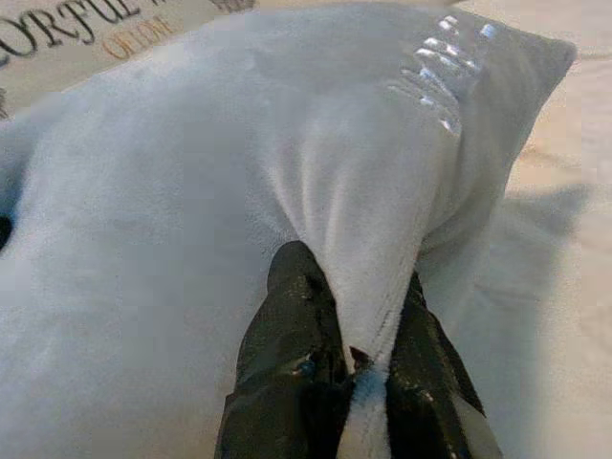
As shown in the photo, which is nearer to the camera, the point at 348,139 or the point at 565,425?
the point at 348,139

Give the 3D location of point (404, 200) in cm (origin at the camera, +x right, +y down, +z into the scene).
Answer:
(2.0, -0.6, 8.0)

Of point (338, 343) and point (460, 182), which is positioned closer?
point (338, 343)

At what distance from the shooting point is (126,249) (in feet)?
0.337

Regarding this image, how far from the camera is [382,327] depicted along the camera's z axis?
0.064m

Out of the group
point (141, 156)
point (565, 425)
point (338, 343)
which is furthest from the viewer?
point (565, 425)

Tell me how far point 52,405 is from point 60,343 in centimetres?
1.4

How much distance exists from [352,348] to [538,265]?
0.915 ft

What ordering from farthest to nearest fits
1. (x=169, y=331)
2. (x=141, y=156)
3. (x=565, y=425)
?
(x=565, y=425), (x=141, y=156), (x=169, y=331)

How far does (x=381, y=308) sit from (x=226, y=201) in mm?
56

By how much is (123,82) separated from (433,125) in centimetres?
10.5

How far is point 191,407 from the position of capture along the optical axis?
3.11 inches

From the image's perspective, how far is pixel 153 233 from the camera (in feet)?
0.341

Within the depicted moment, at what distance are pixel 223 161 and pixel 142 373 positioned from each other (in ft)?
0.187

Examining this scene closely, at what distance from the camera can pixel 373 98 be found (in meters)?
0.107

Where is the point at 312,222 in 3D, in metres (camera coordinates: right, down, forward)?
(0.001, -0.001, 0.088)

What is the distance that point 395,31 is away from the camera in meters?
0.153

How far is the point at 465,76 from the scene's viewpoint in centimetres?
14.9

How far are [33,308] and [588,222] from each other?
0.352 m

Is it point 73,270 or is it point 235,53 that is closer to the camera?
point 73,270

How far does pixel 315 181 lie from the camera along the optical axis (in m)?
0.093

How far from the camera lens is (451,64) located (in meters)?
0.150

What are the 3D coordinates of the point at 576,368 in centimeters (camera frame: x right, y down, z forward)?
(15.7, 8.2, 22.6)
